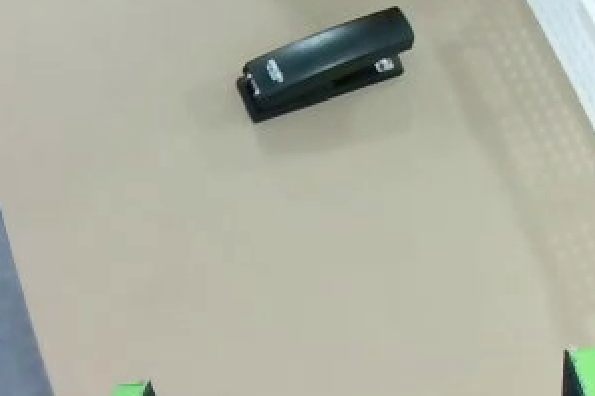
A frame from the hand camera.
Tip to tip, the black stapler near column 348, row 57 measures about 4.7 inches.
